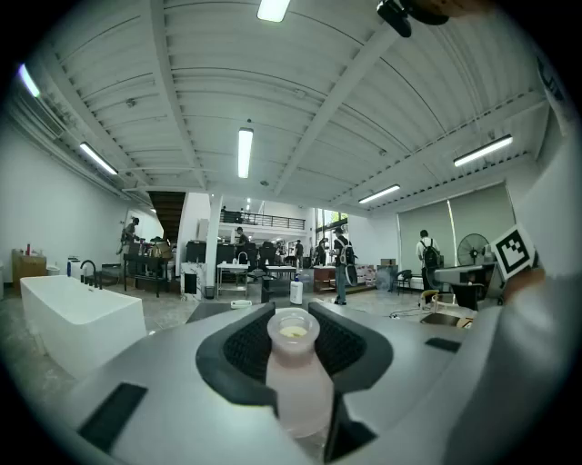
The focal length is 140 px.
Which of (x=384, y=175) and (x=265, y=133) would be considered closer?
(x=265, y=133)

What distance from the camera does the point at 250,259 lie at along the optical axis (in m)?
4.602

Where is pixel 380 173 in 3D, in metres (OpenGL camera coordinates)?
(2.381, 1.621, -3.178)

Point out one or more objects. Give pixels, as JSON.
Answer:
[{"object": "pale pink translucent bottle", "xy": [295, 372]}]

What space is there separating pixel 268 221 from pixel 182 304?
6082 mm

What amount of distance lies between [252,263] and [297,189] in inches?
119.29

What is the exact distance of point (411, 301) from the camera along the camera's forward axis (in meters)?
3.038

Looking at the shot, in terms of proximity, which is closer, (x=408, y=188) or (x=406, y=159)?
(x=406, y=159)

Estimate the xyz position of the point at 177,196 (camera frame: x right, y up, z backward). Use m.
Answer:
(-4.174, 1.349, -4.059)

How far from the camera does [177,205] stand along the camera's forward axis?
419.3 cm

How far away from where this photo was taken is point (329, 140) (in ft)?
7.781

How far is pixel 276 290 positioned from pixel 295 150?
409.4cm

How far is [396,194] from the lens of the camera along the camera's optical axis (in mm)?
4349

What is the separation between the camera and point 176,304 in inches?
97.10

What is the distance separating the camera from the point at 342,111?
1690mm

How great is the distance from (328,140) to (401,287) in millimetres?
5872

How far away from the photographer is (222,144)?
2450mm

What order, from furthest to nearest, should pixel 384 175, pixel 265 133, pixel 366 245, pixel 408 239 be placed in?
1. pixel 366 245
2. pixel 408 239
3. pixel 384 175
4. pixel 265 133
